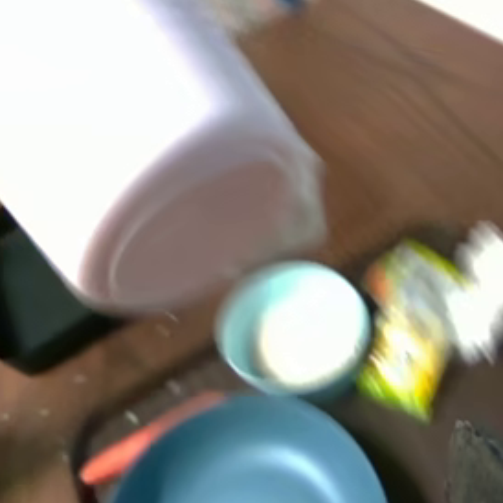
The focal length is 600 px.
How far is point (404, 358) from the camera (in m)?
0.460
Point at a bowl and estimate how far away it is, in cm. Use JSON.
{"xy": [292, 331], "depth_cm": 52.8}
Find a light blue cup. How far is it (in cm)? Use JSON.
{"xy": [272, 287], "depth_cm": 53.1}
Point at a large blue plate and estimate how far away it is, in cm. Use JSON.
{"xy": [252, 494], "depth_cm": 45.1}
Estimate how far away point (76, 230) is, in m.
0.115
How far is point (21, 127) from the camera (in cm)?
11.7
